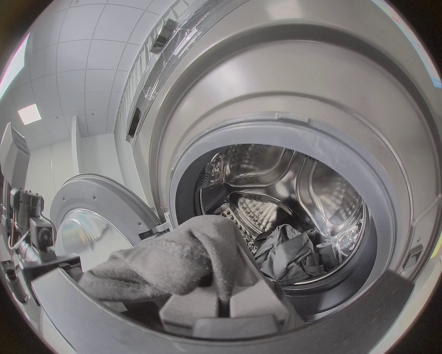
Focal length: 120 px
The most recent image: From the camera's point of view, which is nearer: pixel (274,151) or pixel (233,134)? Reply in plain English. Weighing pixel (274,151) against pixel (233,134) for camera distance, the nearer is pixel (233,134).
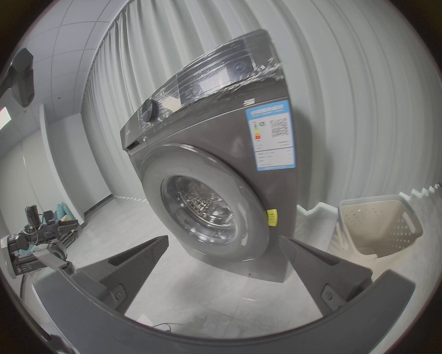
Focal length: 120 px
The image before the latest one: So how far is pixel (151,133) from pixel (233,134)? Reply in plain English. Measured point to point, pixel (151,133) and pixel (233,134) are 16.7 centimetres apart.
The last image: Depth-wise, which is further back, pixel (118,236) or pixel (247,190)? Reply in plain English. Of pixel (118,236) and pixel (247,190), the one with the larger depth is pixel (118,236).
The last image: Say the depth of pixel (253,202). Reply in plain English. Judging by eye, pixel (253,202) is 25.5 centimetres from the camera.
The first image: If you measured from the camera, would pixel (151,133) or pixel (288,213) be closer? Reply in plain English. Comparing how far pixel (151,133) and pixel (288,213) are from the camera, the nearer is pixel (151,133).
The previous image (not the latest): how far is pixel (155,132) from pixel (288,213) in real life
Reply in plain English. distance from pixel (288,213) to pixel (155,132) is roughly 42.5 centimetres
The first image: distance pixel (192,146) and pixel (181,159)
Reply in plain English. The vector from pixel (192,146) to pixel (181,159) has a length of 3.0 centimetres.
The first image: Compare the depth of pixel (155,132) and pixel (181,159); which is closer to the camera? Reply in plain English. Between pixel (155,132) and pixel (181,159), the lens is nearest to pixel (181,159).
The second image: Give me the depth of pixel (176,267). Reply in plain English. The camera depth at pixel (176,267) is 65.7 centimetres.
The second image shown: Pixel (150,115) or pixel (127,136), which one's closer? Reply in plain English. Weighing pixel (127,136) against pixel (150,115) for camera distance, the nearer is pixel (150,115).
